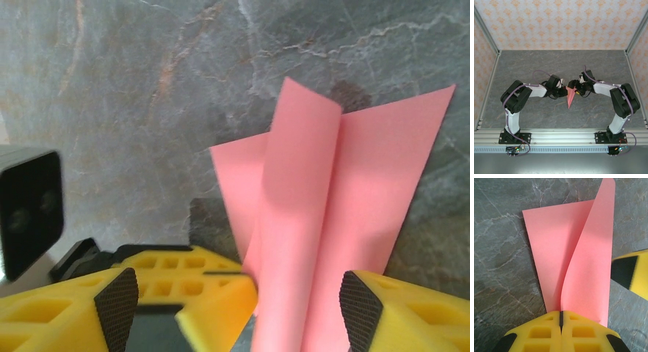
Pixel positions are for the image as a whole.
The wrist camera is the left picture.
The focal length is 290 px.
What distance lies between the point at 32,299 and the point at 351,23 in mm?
113

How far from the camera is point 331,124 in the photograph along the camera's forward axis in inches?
3.67

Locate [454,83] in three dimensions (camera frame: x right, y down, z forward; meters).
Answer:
(0.054, -0.022, 0.071)

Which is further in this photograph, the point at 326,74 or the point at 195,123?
the point at 195,123

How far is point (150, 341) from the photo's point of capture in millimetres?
108

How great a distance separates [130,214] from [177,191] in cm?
7.6

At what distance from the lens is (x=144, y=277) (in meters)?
0.127

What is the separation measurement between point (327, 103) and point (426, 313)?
6.4 cm

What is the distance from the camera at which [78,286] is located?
0.247ft

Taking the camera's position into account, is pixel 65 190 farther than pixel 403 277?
Yes

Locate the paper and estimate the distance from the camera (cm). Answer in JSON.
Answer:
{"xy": [330, 206], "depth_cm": 10.0}

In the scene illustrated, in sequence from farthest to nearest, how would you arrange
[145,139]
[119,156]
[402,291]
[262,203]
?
[119,156] → [145,139] → [262,203] → [402,291]

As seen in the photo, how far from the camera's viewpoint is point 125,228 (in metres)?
0.239

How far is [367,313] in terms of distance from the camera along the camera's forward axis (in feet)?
0.247

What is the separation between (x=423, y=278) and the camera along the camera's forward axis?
86 millimetres

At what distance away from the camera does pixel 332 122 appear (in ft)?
0.305

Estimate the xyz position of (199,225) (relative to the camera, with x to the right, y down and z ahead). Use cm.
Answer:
(-2.2, 2.9, 16.2)

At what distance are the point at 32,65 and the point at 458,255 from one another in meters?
0.400
